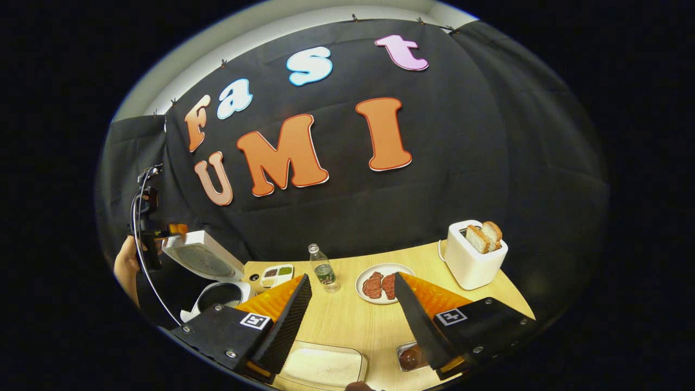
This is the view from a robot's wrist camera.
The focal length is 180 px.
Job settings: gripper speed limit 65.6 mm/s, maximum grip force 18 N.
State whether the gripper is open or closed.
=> The gripper is open.
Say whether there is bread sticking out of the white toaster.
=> Yes, there is.
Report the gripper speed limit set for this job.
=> The gripper speed limit is 65.6 mm/s.
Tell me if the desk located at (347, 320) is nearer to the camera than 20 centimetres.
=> No
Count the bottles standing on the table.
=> One bottle.
